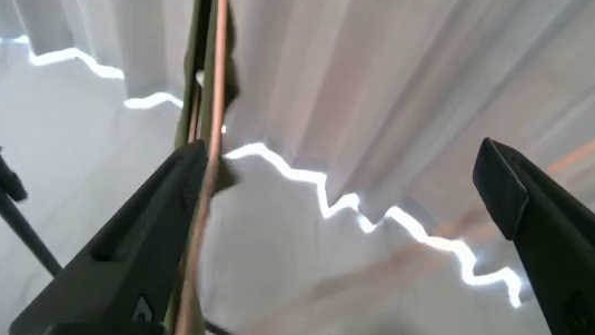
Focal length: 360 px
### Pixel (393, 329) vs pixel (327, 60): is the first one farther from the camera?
yes

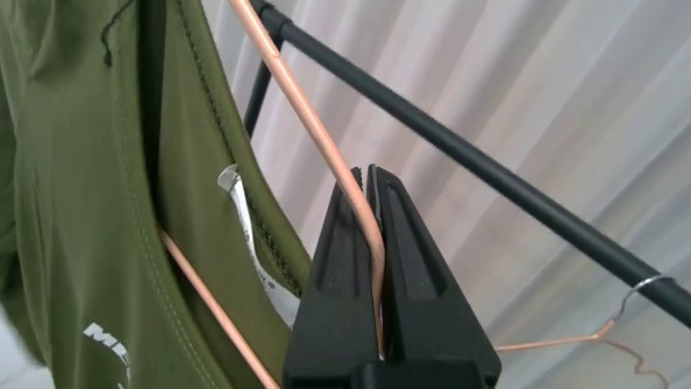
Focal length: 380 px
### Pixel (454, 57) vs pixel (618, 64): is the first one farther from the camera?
yes

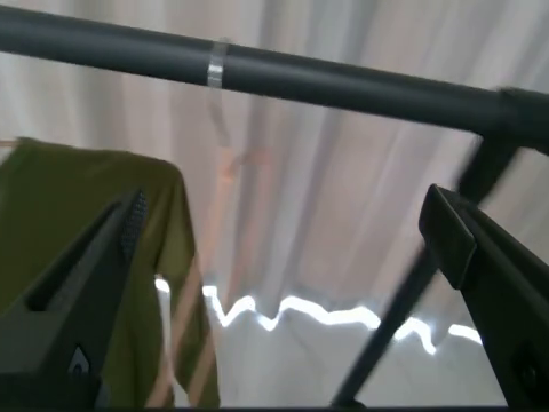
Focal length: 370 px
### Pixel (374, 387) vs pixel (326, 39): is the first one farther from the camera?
yes

